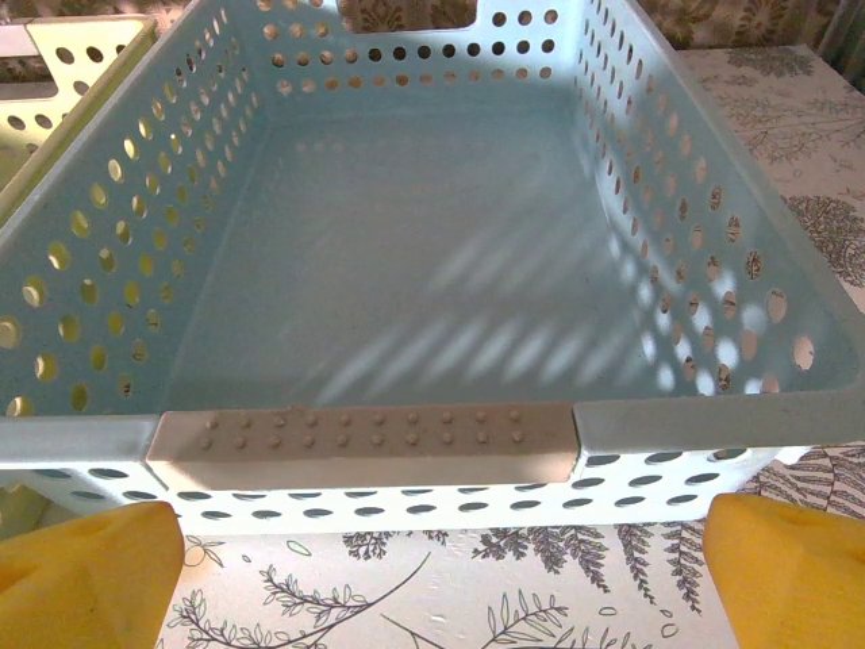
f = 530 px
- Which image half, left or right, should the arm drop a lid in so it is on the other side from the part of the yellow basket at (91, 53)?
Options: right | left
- right
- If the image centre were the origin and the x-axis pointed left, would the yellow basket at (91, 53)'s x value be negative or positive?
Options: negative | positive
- positive
